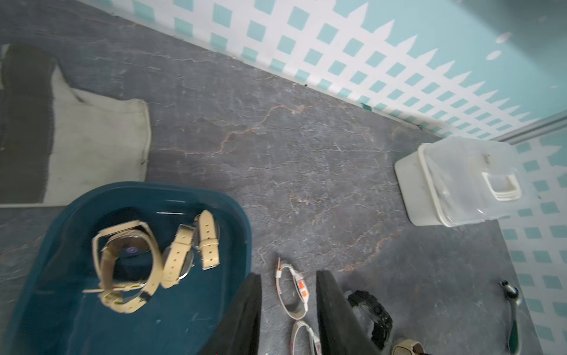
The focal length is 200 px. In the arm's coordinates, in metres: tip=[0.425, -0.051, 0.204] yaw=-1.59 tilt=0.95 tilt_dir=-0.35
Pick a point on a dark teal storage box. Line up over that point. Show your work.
Dark teal storage box: pixel (62, 321)
Where the gripper would land: (227, 271)
Offset right in the picture: about -0.139 m
Offset up in the picture: about -0.034 m
Picture right, in the arm's axes = (cos(yaw), sin(yaw)) = (cos(-1.59), sin(-1.59)) = (-0.019, -1.000)
Picture up, in the arm's axes = (-sin(yaw), cos(yaw)) = (1.000, -0.019)
Move = offset right * picture right + offset up * picture up = -0.139 * (-0.019, -1.000) + (-0.034) * (1.000, -0.019) = (-0.031, 0.140) m
Goal = tip + move = (0.425, -0.051) + (-0.031, 0.140) = (0.394, 0.089) m
Length of the move = sqrt((-0.031)^2 + 0.140^2) = 0.143 m
Lined up already (within 0.02 m)? 0.143 >= 0.02, so no
